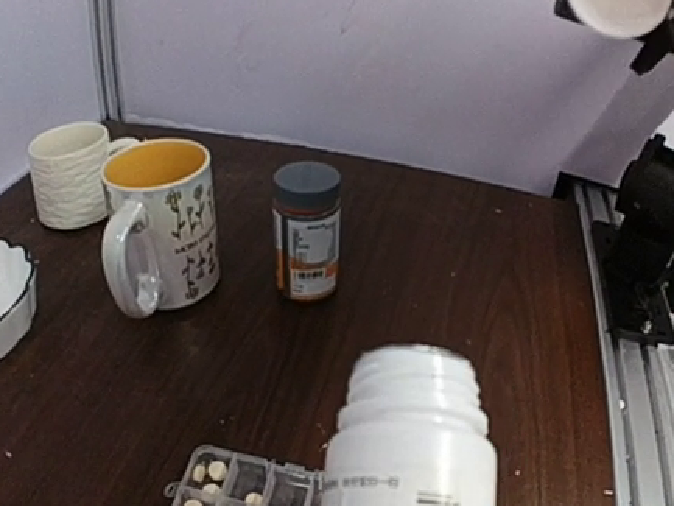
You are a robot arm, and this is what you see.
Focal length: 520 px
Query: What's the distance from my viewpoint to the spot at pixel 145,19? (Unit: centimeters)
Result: It's 72.4 cm away.
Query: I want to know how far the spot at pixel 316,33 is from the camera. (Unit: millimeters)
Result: That's 669 mm.
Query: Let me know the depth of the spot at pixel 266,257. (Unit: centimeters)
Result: About 49.5 cm from the camera.
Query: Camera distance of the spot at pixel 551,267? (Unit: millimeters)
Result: It's 506 mm away.
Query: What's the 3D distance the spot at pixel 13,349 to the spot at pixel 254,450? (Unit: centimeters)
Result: That's roughly 23.1 cm.
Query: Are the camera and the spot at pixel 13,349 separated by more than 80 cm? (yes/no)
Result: No
